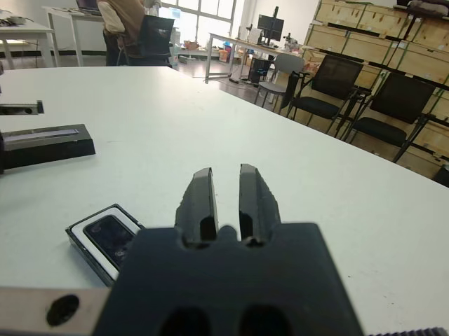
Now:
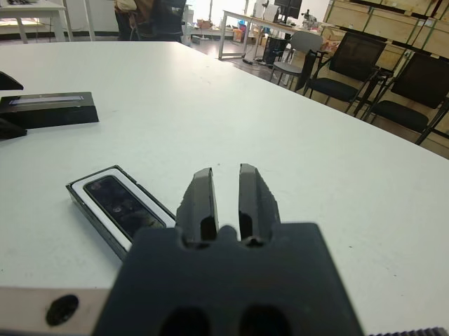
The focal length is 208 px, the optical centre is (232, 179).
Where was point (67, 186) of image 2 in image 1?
[67, 230]
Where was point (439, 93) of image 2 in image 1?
[415, 109]
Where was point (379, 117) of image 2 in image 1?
[360, 133]
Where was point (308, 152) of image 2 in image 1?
[300, 178]
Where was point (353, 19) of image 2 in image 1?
[332, 42]
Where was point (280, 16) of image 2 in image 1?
[263, 38]
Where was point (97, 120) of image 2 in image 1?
[93, 153]
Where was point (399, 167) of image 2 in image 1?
[385, 189]
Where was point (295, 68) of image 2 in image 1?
[280, 88]
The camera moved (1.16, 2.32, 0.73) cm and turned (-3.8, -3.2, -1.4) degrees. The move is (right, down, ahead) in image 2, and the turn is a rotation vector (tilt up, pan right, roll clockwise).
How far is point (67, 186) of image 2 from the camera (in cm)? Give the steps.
Match in image 1: (67, 230)
Lens distortion: small
With the camera's turn undone = (67, 230) rotated by (3.8, 3.2, 1.4) degrees = (86, 210)
Disparity in y = 210 - 186 = 24 px
Pixels from centre = 210 - 179 = 31 px
Depth = (focal length * move down - pixels from centre * move ahead) / disparity = (208 * 2.32 - 31 * 0.73) / 24 = (482.56 - 22.63) / 24 = 459.93 / 24 = 19.2 cm
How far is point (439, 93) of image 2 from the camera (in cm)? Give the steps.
Match in image 1: (415, 109)
Lens distortion: too large to triangulate
Depth by eye ≈ 178.5 cm
